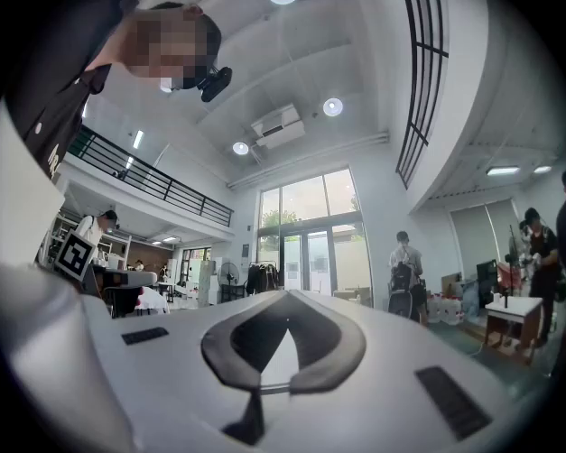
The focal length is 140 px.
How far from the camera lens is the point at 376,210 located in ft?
9.895

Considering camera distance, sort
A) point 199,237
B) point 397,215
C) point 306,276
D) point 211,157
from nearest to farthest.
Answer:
1. point 397,215
2. point 306,276
3. point 211,157
4. point 199,237

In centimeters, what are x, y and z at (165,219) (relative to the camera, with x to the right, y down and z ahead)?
(-312.8, -16.9, 297.7)

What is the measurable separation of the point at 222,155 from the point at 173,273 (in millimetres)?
7022

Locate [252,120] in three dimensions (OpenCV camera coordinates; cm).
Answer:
(-107.0, -361.0, 386.0)

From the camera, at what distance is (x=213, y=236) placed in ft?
14.658

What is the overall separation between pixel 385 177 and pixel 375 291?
300.6cm

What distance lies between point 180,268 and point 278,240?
6655mm

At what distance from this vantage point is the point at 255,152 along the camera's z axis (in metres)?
4.446

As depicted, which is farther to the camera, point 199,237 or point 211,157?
point 199,237

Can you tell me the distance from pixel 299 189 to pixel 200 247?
5.468 metres

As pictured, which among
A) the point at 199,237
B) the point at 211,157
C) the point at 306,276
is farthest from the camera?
the point at 199,237

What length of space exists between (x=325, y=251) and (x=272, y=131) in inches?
140.44

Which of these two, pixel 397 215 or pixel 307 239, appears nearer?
pixel 397 215

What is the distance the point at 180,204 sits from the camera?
3.692 m

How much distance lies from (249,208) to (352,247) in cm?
382.2

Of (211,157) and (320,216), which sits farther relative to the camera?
(211,157)

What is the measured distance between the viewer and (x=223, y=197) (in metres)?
5.209

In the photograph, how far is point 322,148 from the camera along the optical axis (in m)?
4.093

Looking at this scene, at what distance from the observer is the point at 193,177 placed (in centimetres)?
413.9

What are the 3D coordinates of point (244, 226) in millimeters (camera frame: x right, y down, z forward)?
(-1443, 18, 4937)

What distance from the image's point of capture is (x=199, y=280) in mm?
4712

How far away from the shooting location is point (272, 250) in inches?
175.76
